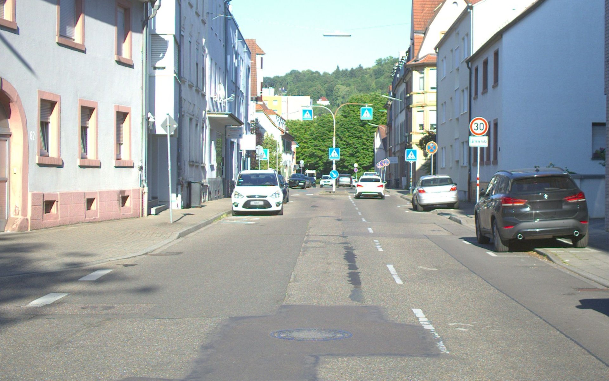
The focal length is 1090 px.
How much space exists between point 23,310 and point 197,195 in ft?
103

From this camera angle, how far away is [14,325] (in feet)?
35.3

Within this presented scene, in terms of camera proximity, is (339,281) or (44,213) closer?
(339,281)

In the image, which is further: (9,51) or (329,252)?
(9,51)

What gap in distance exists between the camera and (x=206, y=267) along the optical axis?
56.7 feet

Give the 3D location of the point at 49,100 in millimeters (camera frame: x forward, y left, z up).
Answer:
(26017, 6050, 2043)

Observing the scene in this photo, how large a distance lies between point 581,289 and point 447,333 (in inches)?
213

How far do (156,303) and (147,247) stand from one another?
363 inches

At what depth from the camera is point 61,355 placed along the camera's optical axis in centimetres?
912

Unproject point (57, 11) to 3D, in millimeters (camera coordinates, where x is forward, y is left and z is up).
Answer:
(26406, 5944, 4223)

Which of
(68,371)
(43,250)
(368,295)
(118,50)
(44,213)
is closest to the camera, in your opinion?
(68,371)

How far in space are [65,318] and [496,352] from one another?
4628mm

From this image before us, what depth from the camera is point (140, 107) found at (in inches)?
1269

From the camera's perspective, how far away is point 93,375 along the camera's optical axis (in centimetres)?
821

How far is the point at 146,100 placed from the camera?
3276 cm

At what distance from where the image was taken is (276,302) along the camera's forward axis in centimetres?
1294

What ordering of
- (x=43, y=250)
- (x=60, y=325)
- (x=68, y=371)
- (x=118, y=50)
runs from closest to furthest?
(x=68, y=371) < (x=60, y=325) < (x=43, y=250) < (x=118, y=50)

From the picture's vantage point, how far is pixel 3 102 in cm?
2462

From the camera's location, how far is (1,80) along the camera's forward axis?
23.6 metres

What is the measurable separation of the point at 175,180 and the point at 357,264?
22751 mm

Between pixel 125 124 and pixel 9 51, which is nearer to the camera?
pixel 9 51

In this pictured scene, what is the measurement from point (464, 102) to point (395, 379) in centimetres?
5418

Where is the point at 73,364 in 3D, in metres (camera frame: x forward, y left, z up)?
(8.69, 1.83, -1.41)
